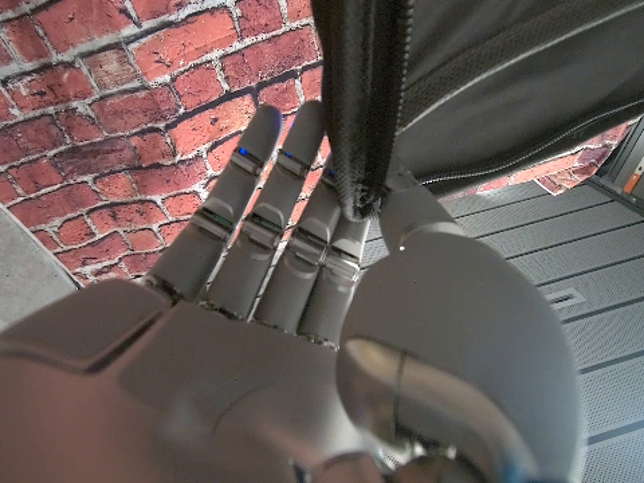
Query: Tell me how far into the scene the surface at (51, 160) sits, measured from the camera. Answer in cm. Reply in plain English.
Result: The surface at (51, 160) lies at roughly 62.1 centimetres from the camera.
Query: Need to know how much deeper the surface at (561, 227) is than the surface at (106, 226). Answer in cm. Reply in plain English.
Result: The extra depth of the surface at (561, 227) over the surface at (106, 226) is 110.8 centimetres.
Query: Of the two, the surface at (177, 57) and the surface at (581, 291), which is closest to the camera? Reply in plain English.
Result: Of the surface at (177, 57) and the surface at (581, 291), the shallower in depth is the surface at (177, 57).
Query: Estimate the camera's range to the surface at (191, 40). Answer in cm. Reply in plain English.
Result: The surface at (191, 40) sits 52.9 centimetres from the camera.
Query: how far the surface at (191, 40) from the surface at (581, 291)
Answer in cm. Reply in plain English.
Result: The 3D distance between the surface at (191, 40) and the surface at (581, 291) comes to 189.4 centimetres.
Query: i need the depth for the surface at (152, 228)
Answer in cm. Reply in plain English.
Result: The depth of the surface at (152, 228) is 72.9 centimetres.
